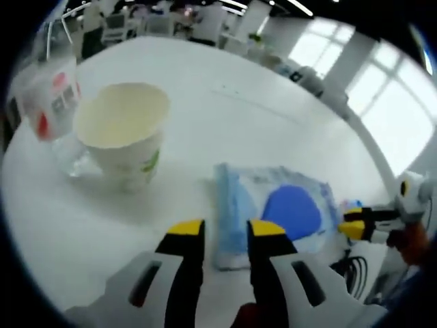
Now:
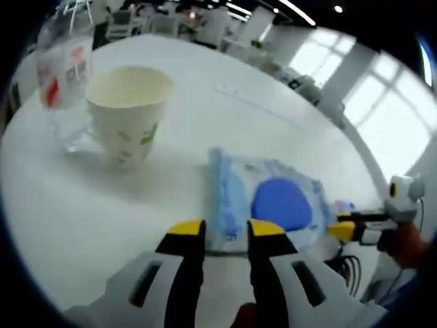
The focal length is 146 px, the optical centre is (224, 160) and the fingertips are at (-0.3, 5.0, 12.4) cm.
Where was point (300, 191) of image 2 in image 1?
[308, 197]
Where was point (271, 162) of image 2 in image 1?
[278, 170]
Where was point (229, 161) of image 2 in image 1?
[236, 176]
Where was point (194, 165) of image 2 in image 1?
[199, 178]
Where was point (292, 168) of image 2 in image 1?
[300, 173]
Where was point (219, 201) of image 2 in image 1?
[228, 218]
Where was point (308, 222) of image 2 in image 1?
[317, 228]
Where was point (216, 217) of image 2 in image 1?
[224, 235]
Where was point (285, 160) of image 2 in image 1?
[291, 165]
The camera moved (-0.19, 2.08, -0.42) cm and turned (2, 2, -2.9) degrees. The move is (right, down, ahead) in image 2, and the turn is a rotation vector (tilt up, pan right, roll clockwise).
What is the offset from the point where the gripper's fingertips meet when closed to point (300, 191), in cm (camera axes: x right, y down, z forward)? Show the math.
Same point in image 1: (308, 197)
Lens distortion: too large to triangulate
Depth by eye: about 18.3 cm
Right of the camera: about 10.7 cm
Down from the camera: about 4.4 cm
From the fingertips = (right, down, depth) - fingertips = (10.7, 4.4, 18.3) - (-0.3, 5.0, 12.4) = (11.0, -0.6, 5.9) cm
If I closed now, would that point be between the fingertips? no
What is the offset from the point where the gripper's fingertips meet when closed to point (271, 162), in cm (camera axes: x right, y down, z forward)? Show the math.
Same point in image 1: (278, 170)
Lens distortion: small
Without the rotation = (278, 170) rotated by (-2, -2, 2.9) degrees = (272, 178)
Shift in y = 178 - 162 = 16 px
Pixels from centre = 178 - 160 = 18 px
Depth = (focal length * move down - pixels from centre * move ahead) / shift = (146 * 2.08 - 18 * (-0.42)) / 16 = (303.68 - (-7.56)) / 16 = 311.24 / 16 = 19.5 cm
Right of the camera: about 6.5 cm
Down from the camera: about 0.3 cm
From the fingertips = (right, down, depth) - fingertips = (6.5, 0.3, 19.5) - (-0.3, 5.0, 12.4) = (6.8, -4.7, 7.1) cm
If I closed now, would that point be between the fingertips? no
